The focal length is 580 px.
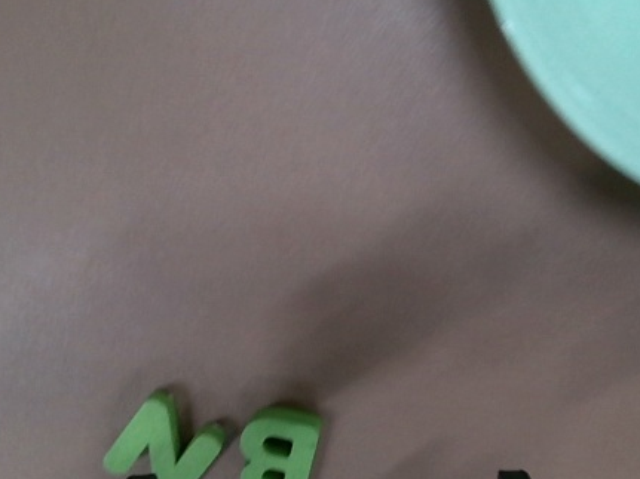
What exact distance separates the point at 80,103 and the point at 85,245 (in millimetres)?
43

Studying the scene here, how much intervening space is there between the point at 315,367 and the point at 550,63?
11.5 centimetres

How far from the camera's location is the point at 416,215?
17.8 centimetres

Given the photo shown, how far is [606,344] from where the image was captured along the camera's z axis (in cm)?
18.0

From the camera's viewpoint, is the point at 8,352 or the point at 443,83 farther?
the point at 8,352

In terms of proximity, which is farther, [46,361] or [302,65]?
[46,361]

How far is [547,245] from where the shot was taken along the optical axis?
0.578 feet

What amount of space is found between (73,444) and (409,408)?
0.12 meters

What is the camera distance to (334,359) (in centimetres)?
18.8

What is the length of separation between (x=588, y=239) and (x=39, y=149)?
0.17m

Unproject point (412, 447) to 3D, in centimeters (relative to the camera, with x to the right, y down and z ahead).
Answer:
(3.2, 7.1, 19.1)

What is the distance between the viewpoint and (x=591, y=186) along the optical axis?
17.2cm

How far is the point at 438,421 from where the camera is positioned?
0.19m

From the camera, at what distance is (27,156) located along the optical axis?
0.18 metres

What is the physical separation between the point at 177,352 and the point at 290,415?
0.140ft

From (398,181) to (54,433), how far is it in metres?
0.14

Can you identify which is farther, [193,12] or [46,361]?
[46,361]

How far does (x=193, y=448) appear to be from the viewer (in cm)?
18.9

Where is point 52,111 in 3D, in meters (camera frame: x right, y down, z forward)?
(-0.080, -0.038, 0.181)

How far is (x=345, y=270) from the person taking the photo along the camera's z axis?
183 millimetres

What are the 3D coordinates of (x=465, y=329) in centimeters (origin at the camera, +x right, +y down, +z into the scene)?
(4.8, 3.0, 18.3)
